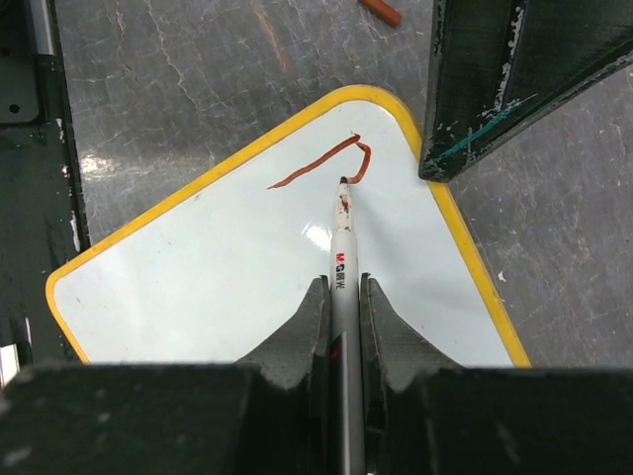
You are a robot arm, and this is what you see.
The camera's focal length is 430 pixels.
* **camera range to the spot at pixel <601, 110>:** 0.43 m
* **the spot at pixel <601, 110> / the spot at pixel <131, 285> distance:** 0.48 m
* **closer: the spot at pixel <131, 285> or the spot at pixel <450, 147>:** the spot at pixel <450, 147>
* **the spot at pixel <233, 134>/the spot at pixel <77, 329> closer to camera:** the spot at pixel <77, 329>
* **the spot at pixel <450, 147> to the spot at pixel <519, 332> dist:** 0.32 m
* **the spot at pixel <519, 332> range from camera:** 0.41 m
